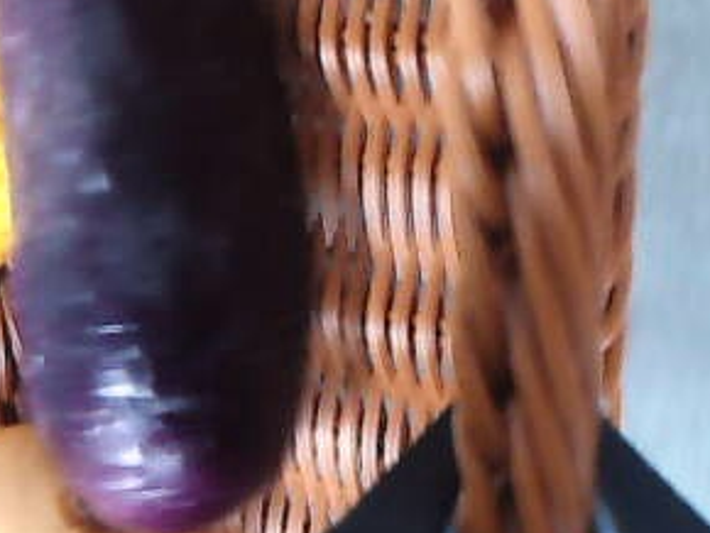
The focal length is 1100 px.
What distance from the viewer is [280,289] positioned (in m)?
0.175

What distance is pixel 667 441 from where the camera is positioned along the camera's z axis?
26.5 centimetres

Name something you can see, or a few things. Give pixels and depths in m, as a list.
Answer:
- dark purple eggplant (133,67): 0.164 m

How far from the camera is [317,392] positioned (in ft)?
0.640

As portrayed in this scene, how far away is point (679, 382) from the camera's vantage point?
261 millimetres

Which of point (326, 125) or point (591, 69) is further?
point (326, 125)

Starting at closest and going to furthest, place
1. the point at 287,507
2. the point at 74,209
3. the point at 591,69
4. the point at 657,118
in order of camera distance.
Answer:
the point at 591,69 → the point at 74,209 → the point at 287,507 → the point at 657,118

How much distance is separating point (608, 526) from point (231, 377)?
0.082 metres

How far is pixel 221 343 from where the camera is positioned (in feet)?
0.545

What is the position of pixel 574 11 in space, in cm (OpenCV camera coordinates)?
(1.8, -2.1, 9.0)

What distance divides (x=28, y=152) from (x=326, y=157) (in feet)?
0.145

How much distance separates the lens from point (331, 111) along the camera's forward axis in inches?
7.12

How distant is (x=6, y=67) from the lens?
172 mm

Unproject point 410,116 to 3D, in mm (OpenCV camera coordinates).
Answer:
(8, -23, 172)

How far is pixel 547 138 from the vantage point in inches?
3.66

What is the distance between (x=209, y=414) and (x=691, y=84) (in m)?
0.142

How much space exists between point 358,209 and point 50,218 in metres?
0.046

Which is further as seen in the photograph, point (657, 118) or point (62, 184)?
point (657, 118)
